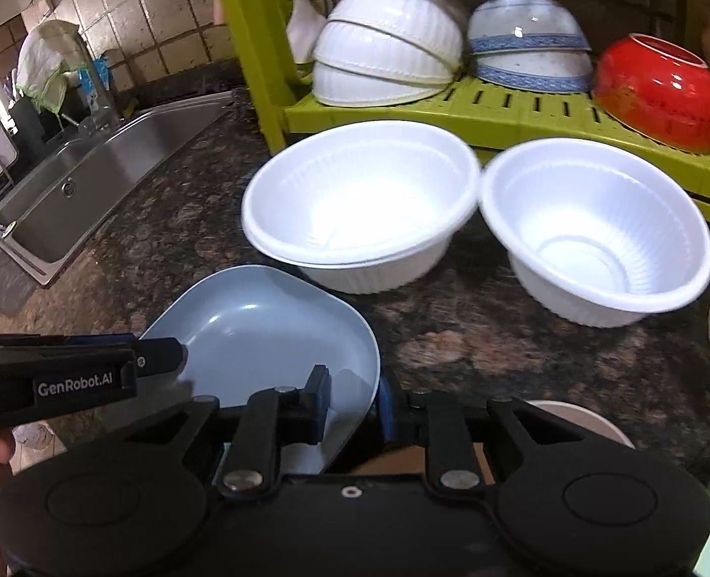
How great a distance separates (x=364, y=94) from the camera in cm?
25.1

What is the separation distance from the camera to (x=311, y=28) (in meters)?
0.318

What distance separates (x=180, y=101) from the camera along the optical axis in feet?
2.053

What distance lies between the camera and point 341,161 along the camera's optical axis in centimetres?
23.0

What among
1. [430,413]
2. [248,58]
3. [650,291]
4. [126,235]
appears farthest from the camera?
[126,235]

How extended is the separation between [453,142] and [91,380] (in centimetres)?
20.4

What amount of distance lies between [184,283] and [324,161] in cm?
13.4

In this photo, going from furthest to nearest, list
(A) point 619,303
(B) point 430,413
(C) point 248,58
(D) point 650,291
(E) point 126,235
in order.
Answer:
(E) point 126,235 → (C) point 248,58 → (D) point 650,291 → (A) point 619,303 → (B) point 430,413

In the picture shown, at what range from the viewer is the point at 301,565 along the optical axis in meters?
0.039

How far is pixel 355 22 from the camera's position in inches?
8.84

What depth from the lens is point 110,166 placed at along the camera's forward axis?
0.667 m

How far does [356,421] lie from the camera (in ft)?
0.467

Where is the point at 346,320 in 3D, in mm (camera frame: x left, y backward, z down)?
(4, -170, 15)

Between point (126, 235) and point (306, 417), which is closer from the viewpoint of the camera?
point (306, 417)

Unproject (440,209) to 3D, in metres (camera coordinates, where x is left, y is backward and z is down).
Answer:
(-0.050, -0.208, -0.046)

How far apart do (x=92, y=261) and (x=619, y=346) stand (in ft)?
1.429

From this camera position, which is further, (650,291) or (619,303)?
(650,291)

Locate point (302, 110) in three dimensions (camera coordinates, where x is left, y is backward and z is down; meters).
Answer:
(0.044, -0.281, -0.147)

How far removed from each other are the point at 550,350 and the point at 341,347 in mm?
105

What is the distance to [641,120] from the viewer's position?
0.182 meters

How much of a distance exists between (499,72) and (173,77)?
715 millimetres

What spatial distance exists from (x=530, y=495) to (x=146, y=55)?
966 millimetres

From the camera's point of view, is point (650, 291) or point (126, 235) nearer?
point (650, 291)
